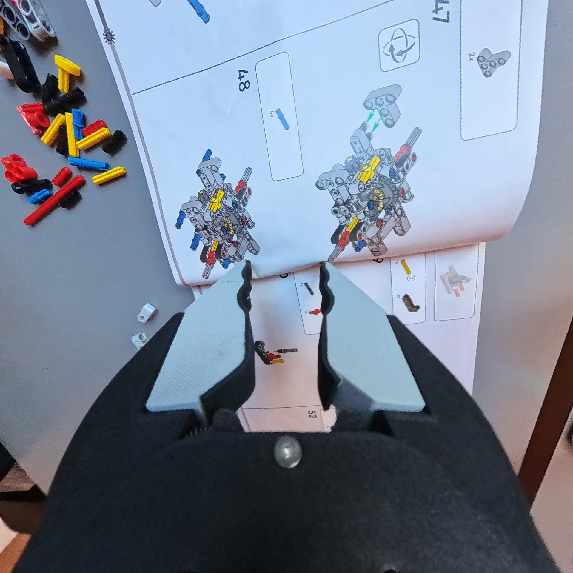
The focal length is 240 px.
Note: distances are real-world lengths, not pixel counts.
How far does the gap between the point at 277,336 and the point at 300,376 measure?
0.136 ft

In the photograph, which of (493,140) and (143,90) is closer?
(493,140)

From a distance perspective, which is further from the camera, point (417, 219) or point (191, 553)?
point (417, 219)

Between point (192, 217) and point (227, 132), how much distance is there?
0.053m

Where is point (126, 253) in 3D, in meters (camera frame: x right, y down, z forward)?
(-0.119, -0.024, 0.178)

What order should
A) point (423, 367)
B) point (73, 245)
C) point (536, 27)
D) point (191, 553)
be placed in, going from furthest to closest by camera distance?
point (73, 245), point (536, 27), point (423, 367), point (191, 553)

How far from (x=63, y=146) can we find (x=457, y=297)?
266 mm

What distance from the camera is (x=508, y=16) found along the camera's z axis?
0.096 m

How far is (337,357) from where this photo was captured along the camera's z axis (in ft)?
0.249

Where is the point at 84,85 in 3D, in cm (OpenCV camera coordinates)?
(-11.6, -11.6, 13.9)

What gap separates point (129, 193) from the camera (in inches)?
6.31

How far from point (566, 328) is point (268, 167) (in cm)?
21.6

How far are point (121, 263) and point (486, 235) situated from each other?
23.2 cm

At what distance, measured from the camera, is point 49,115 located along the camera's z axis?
0.472 feet

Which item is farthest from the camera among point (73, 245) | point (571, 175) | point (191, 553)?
point (73, 245)

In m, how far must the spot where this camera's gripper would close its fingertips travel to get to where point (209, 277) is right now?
0.055

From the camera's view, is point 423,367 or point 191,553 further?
point 423,367

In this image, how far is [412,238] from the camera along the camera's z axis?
0.126m

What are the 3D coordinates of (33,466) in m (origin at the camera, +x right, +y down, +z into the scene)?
(-0.338, 0.241, 0.321)

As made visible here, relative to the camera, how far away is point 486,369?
0.578ft

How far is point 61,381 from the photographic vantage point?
244mm

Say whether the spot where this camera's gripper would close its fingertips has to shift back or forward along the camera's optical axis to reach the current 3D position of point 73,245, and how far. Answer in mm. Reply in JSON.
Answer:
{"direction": "forward", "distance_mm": 29}

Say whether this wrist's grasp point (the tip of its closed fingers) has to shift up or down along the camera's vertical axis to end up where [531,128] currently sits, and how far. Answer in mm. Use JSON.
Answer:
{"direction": "up", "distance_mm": 51}

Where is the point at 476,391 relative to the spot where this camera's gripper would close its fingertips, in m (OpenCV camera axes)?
(0.146, 0.094, 0.032)

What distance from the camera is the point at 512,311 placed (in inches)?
6.19

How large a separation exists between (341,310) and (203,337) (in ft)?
0.173

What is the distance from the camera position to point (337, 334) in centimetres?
8.4
